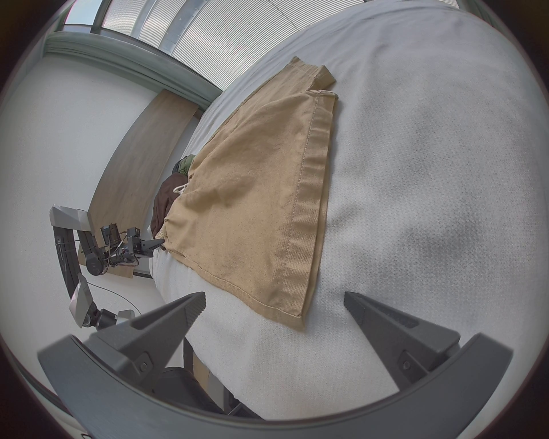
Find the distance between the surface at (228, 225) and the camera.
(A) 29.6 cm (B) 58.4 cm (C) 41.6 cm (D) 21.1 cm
D

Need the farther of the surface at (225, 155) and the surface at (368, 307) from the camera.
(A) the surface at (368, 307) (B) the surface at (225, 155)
B

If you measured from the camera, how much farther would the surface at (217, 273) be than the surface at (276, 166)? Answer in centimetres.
2.8 cm.

